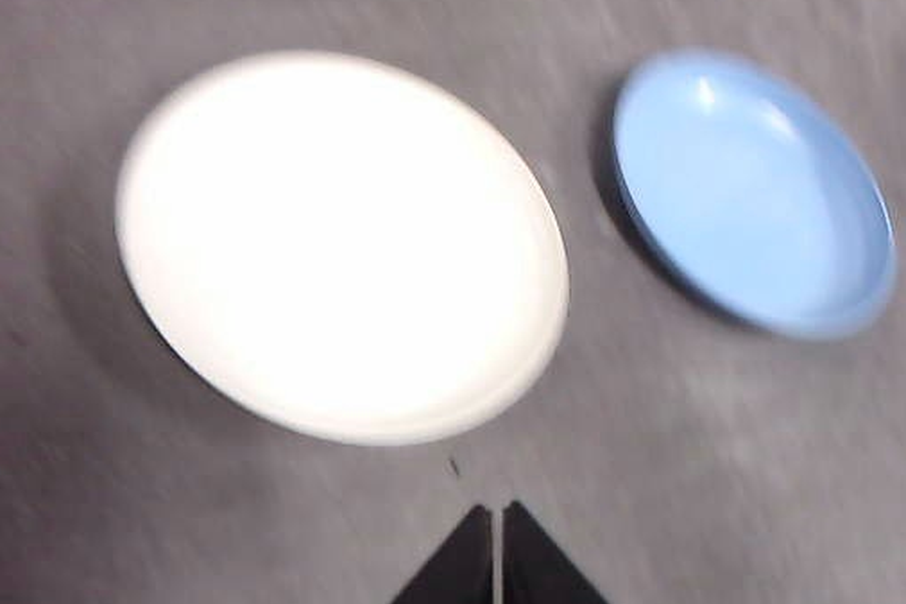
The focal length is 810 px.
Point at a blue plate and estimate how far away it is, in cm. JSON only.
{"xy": [754, 194], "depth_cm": 51.8}
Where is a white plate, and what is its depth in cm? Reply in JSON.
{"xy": [344, 244], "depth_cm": 38.9}
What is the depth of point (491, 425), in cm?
37.9
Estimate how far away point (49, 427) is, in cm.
30.5
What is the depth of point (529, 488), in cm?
37.2
